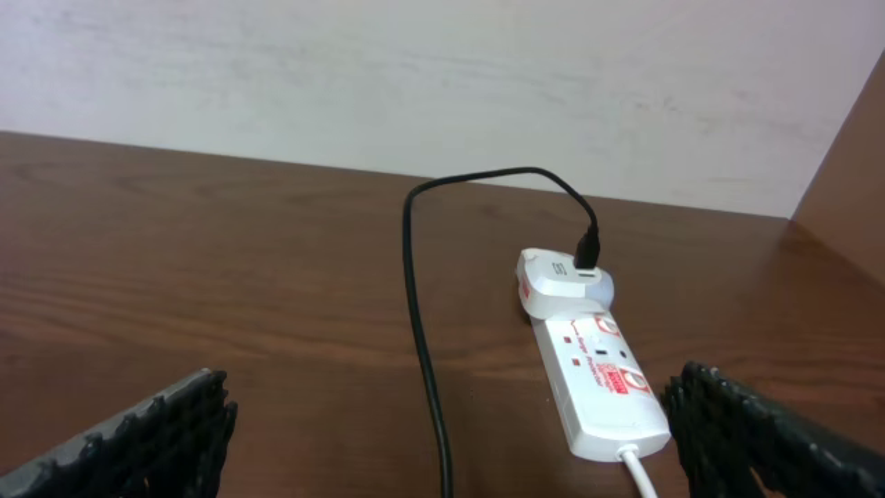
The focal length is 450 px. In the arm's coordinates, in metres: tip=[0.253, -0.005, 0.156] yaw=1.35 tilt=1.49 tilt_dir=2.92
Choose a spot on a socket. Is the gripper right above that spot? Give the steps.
Socket: at (596, 363)
Spot straight below the gripper: below the picture
Gap right in the picture ~ 0.121 m
Gap up in the picture ~ 0.164 m
Picture right, in the arm's axes = (cos(yaw), sin(yaw)) = (cos(1.35), sin(1.35)) = (0.219, 0.976)
Picture up, in the arm's axes = (-sin(yaw), cos(yaw)) = (-0.976, 0.219)
Move = gap right * picture right + gap up * picture up = 0.121 * (0.219, 0.976) + 0.164 * (-0.976, 0.219) = (-0.134, 0.154) m
New position = tip + move = (0.253, -0.005) + (-0.134, 0.154) = (0.119, 0.149) m
Distance to move = sqrt((-0.134)**2 + 0.154**2) = 0.204 m
Lined up (within 0.02 m)? 0.204 >= 0.02, so no
